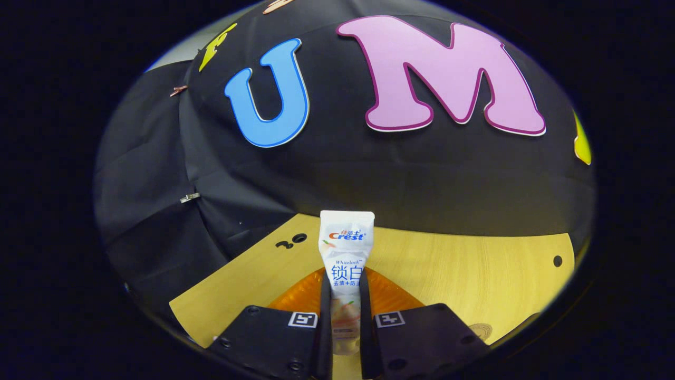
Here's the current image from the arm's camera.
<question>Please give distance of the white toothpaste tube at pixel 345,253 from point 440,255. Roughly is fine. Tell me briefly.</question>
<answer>Roughly 351 mm.</answer>
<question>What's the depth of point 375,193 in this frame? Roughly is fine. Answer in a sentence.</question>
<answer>Point 375,193 sits about 410 mm away.</answer>
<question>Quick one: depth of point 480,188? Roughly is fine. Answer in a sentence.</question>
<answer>I'd estimate 264 mm.</answer>
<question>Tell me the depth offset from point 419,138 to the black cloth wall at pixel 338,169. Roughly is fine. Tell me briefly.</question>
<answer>Estimated 141 mm.</answer>
